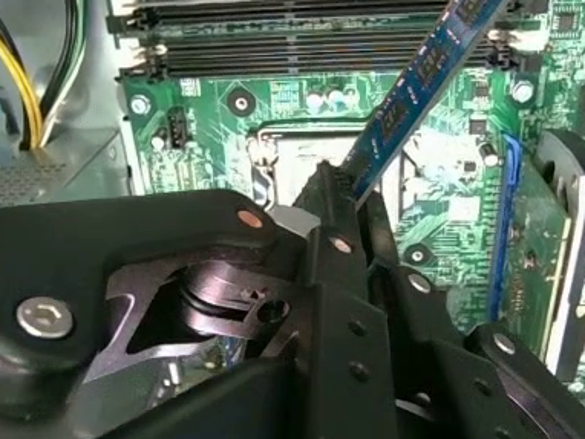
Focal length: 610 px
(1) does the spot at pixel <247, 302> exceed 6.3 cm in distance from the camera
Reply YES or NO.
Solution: YES
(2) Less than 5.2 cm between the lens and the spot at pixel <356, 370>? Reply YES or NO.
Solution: NO
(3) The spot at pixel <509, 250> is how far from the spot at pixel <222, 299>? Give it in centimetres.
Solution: 17.9 cm
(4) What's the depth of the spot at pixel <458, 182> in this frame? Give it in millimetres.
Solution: 265 mm
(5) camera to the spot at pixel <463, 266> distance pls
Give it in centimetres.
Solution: 28.4 cm
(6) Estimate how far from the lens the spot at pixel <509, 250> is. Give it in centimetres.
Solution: 25.8 cm
